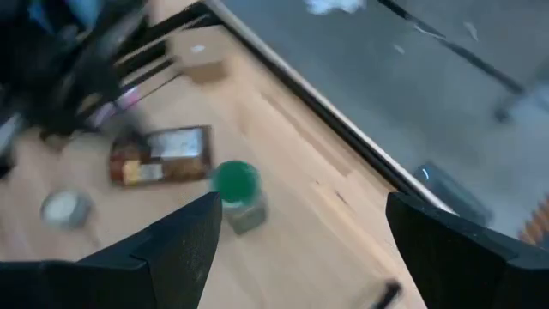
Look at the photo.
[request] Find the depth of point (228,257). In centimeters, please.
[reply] 31.4 centimeters or so.
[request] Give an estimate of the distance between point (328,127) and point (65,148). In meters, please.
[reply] Looks like 0.514 meters.
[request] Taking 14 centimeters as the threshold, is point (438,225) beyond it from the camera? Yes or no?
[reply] No
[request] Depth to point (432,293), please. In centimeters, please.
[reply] Somewhere near 8.0 centimeters.
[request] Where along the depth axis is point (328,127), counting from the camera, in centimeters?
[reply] Depth: 56.2 centimeters.
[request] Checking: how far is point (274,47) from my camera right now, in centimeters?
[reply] 174.3 centimeters, roughly.
